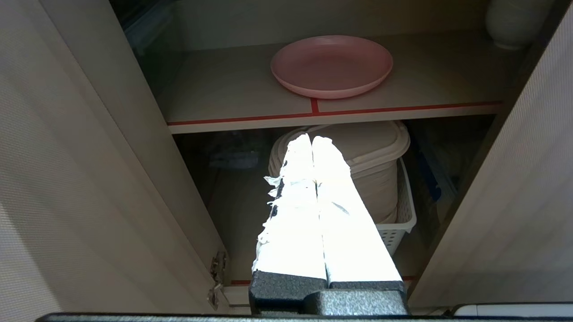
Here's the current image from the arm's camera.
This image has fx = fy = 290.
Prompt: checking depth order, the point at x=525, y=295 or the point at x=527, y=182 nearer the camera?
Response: The point at x=527, y=182 is the nearer one.

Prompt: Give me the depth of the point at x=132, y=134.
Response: I'd estimate 13.2 in.

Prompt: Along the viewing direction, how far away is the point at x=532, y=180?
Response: Depth: 13.4 in.

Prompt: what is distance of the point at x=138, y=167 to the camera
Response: 13.6 in from the camera.

